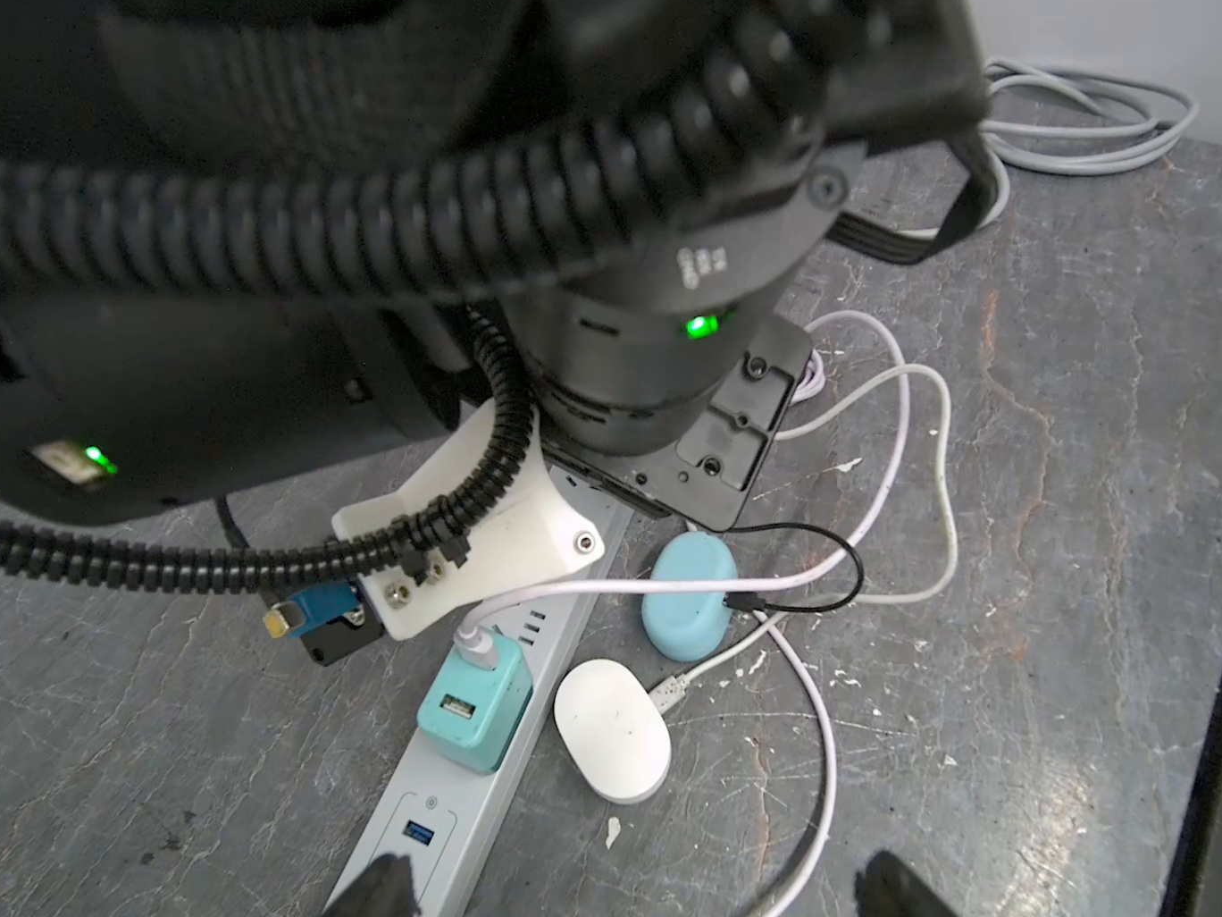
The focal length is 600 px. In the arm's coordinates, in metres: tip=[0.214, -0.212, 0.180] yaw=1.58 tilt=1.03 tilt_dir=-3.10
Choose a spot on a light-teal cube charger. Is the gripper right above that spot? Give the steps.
Light-teal cube charger: at (472, 704)
Where the gripper would land: (659, 910)
Offset right in the image: about -0.063 m
Offset up in the image: about 0.058 m
Image right, in the arm's axes = (cos(yaw), sin(yaw)) = (cos(1.58), sin(1.58)) = (-0.009, 1.000)
Image up, in the arm's axes = (-sin(yaw), cos(yaw)) = (-1.000, -0.009)
Move = offset right * image right + offset up * image up = -0.063 * (-0.009, 1.000) + 0.058 * (-1.000, -0.009) = (-0.057, -0.064) m
Goal = tip + move = (0.214, -0.212) + (-0.057, -0.064) = (0.157, -0.276) m
Length of the move = sqrt((-0.057)^2 + (-0.064)^2) = 0.086 m
Lined up (within 0.02 m)? 0.086 >= 0.02, so no
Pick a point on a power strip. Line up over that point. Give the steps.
Power strip: at (437, 816)
Where the gripper would land: (659, 910)
Offset right in the image: about -0.088 m
Offset up in the image: about 0.030 m
Image right, in the arm's axes = (cos(yaw), sin(yaw)) = (cos(1.58), sin(1.58)) = (-0.009, 1.000)
Image up, in the arm's axes = (-sin(yaw), cos(yaw)) = (-1.000, -0.009)
Move = offset right * image right + offset up * image up = -0.088 * (-0.009, 1.000) + 0.030 * (-1.000, -0.009) = (-0.029, -0.088) m
Goal = tip + move = (0.214, -0.212) + (-0.029, -0.088) = (0.185, -0.300) m
Length of the move = sqrt((-0.029)^2 + (-0.088)^2) = 0.093 m
Lined up before moving (within 0.02 m)? 0.093 >= 0.02, so no
